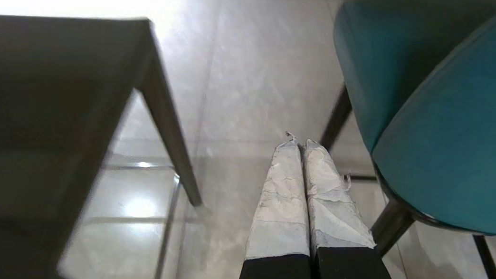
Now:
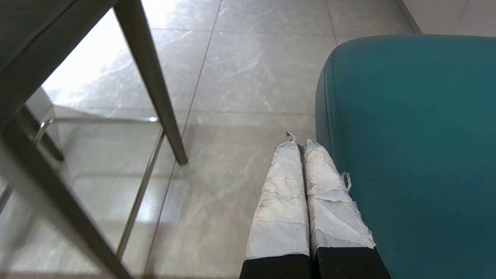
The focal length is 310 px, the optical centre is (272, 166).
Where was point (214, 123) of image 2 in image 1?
[225, 155]
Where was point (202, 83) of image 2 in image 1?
[208, 108]
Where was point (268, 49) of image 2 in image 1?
[273, 65]
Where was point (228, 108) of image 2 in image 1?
[238, 137]
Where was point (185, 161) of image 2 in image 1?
[199, 201]
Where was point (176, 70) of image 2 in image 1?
[178, 92]
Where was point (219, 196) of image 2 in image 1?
[238, 240]
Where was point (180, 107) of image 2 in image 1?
[188, 137]
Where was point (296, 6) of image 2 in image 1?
[298, 14]
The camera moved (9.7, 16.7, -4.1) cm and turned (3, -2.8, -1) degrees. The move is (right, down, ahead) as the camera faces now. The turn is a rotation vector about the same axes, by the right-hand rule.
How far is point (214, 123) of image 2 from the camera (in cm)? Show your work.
In image 1: (225, 155)
Lens distortion: small
With the camera's turn undone = (225, 155) rotated by (-3, 2.8, 1) degrees = (240, 171)
Shift in y = 171 − 123 = 48 px
Pixels from centre = 171 − 166 = 5 px
Depth = (focal length × move down − pixels from centre × move ahead) ÷ shift = (310 × 16.7 − 5 × (-4.1)) ÷ 48 = (5177 − (-20.5)) ÷ 48 = 5197.5 ÷ 48 = 108.3 cm
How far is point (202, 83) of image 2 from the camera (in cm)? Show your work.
In image 1: (208, 108)
Lens distortion: small
With the camera's turn undone = (208, 108) rotated by (-3, 2.8, 1) degrees = (225, 124)
Shift in y = 124 − 83 = 41 px
Pixels from centre = 124 − 166 = -42 px
Depth = (focal length × move down − pixels from centre × move ahead) ÷ shift = (310 × 16.7 − (-42) × (-4.1)) ÷ 41 = (5177 − 172.2) ÷ 41 = 5004.8 ÷ 41 = 122.1 cm
